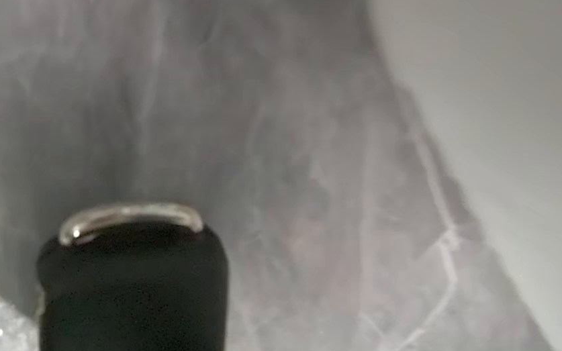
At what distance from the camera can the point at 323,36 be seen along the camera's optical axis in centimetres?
10.4

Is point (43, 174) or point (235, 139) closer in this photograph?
point (43, 174)

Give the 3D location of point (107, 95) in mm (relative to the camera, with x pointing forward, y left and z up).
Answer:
(83, 34, 15)

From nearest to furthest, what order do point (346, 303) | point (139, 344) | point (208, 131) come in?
1. point (139, 344)
2. point (208, 131)
3. point (346, 303)

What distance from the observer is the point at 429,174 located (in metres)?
0.142

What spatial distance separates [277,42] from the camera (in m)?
0.098

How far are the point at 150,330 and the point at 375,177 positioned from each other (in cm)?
7.6

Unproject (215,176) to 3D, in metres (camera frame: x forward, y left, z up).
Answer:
(0.105, 0.016, 0.000)

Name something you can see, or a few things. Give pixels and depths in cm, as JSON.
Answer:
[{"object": "car key", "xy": [132, 314], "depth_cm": 7.2}]

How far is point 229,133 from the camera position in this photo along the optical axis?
10.2cm

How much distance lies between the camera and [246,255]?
0.396 ft

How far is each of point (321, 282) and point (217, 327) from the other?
0.062m

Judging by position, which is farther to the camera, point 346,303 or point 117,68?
point 346,303

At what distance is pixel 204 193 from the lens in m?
0.106

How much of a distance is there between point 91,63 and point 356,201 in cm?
8.0

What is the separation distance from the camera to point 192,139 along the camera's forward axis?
9.8 centimetres

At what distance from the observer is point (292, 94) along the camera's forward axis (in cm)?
10.6

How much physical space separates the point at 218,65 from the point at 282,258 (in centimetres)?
5.6
